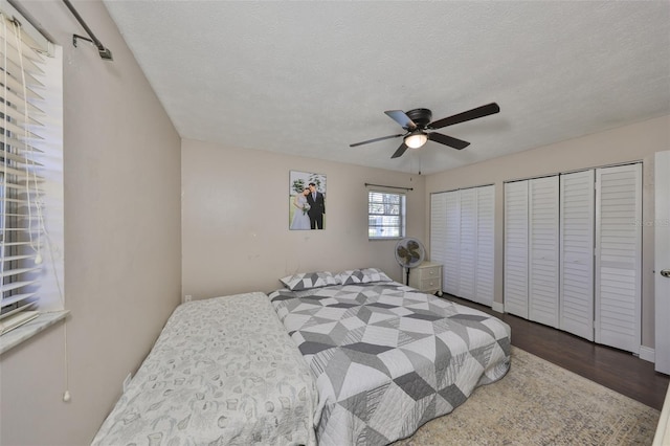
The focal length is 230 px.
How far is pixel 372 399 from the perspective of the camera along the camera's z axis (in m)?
1.31

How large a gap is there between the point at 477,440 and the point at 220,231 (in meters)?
3.02

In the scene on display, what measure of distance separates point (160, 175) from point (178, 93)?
26.4 inches

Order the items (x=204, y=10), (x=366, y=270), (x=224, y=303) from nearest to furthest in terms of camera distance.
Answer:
(x=204, y=10), (x=224, y=303), (x=366, y=270)

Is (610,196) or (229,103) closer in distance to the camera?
(229,103)

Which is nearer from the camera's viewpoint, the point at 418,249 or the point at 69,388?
the point at 69,388

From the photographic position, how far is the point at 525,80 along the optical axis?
159cm

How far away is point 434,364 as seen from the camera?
1.53 m

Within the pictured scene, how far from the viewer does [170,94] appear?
1.80 m

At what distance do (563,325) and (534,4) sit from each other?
342 centimetres

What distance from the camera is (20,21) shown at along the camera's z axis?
66 centimetres

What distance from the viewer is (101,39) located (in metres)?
1.05

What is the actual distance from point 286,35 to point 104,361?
6.12 ft

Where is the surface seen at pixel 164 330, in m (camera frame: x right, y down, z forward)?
(-1.34, 0.84, 1.78)

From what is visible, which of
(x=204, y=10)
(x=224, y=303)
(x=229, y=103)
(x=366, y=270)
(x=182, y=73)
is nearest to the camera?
(x=204, y=10)

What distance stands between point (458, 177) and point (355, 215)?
1.95 meters

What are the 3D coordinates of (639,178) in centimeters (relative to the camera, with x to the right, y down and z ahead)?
(304, -44, 226)

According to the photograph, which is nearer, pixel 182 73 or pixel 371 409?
pixel 371 409

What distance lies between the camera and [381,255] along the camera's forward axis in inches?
158

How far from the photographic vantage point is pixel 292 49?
1.34 m

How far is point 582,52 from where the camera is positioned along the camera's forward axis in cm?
135

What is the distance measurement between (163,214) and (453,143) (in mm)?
2715

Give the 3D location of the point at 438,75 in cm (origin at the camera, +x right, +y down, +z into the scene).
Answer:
(71, -101, 156)
